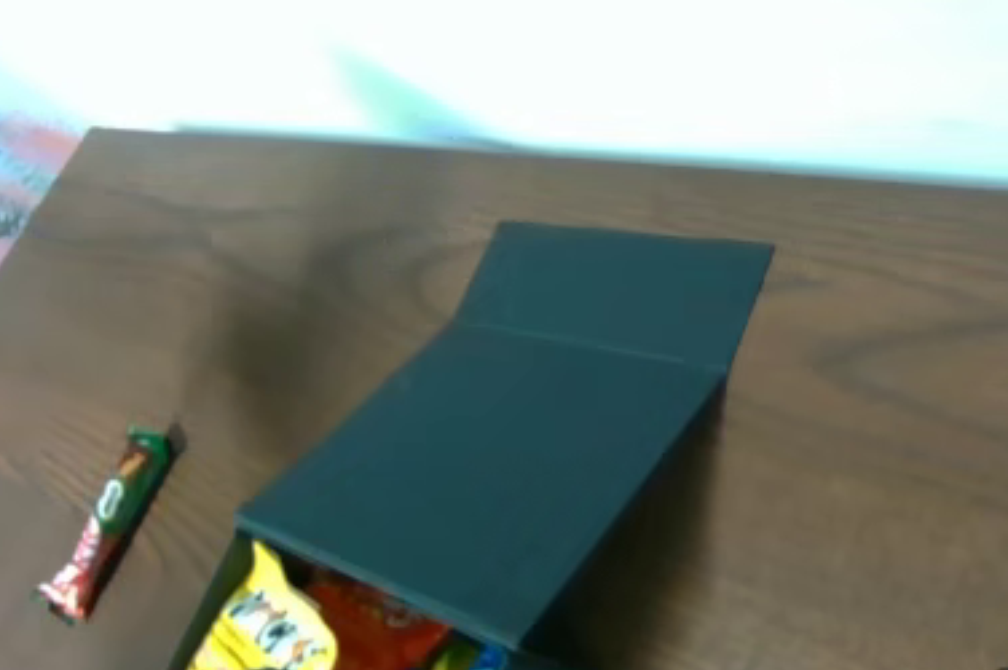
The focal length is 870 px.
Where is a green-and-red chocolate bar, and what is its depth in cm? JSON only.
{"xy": [71, 590], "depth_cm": 59.7}
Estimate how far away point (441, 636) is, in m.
0.433
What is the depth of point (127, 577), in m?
0.606
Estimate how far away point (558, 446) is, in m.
0.437
